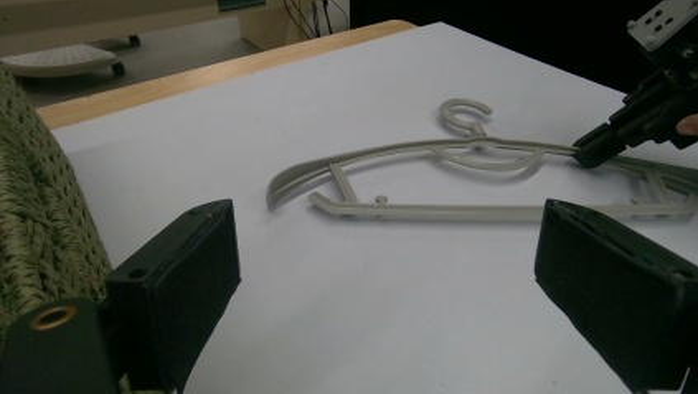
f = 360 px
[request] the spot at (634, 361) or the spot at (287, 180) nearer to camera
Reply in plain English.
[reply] The spot at (634, 361) is closest.
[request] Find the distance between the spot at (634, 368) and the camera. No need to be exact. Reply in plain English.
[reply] It's 3 in away.
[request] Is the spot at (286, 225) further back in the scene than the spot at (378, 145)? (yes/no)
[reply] No
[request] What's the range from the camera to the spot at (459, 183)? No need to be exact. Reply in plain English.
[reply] Depth: 13 in.
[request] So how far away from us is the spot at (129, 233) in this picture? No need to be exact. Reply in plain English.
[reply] 11 in.
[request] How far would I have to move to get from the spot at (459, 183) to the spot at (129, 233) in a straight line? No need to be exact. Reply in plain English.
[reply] It's about 11 in.
